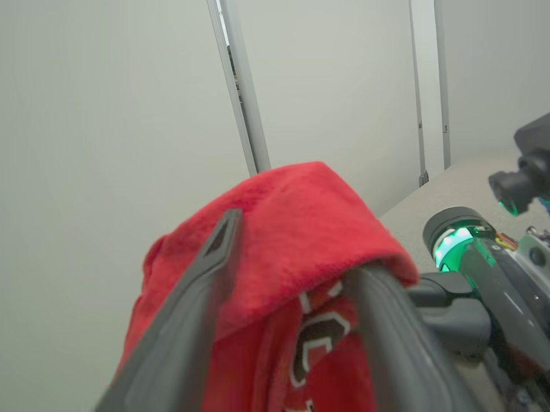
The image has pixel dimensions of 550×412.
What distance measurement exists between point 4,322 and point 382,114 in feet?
4.168

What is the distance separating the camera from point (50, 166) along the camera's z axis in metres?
0.485

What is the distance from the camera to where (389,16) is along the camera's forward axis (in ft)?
3.600

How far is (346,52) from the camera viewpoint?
949 millimetres

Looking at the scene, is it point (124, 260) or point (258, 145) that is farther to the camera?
point (258, 145)

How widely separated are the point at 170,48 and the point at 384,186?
39.20 inches

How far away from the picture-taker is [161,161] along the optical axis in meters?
0.604

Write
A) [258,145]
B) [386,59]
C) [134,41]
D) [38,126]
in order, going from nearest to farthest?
[38,126] < [134,41] < [258,145] < [386,59]

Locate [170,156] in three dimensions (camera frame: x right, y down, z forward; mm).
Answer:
(-226, -107, 615)

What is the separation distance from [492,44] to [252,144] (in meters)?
0.880

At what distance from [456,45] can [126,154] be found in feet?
3.712

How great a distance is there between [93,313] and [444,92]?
4.270 ft

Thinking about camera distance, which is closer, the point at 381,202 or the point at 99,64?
the point at 99,64

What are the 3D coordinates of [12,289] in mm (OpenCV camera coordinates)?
(-430, 137, 470)

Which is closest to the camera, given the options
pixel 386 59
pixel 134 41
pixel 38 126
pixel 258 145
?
pixel 38 126

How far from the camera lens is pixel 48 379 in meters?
0.514

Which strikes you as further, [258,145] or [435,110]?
[435,110]

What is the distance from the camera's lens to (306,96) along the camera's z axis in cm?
85.3

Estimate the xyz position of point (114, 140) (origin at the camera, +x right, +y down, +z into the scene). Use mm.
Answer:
(-306, -125, 543)

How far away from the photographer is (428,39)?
1.039 meters

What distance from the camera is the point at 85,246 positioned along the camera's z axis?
533mm

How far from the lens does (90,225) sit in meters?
0.534

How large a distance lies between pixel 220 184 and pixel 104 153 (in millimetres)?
251
